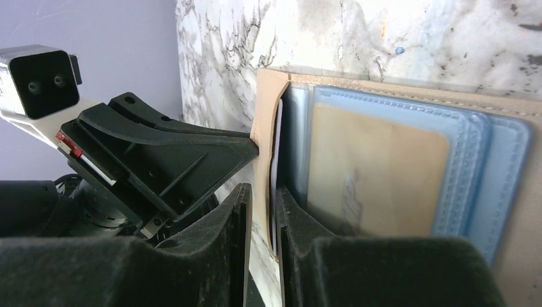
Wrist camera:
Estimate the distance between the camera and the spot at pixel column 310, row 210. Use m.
0.135 meters
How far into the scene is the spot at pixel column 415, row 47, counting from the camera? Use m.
0.078 meters
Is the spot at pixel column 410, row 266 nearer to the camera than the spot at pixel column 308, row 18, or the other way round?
the spot at pixel column 410, row 266
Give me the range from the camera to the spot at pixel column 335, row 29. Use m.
0.108 meters
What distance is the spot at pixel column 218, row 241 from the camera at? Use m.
0.074 meters
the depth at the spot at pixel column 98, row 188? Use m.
0.195 meters
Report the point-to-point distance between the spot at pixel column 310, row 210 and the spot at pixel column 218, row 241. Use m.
0.070 meters
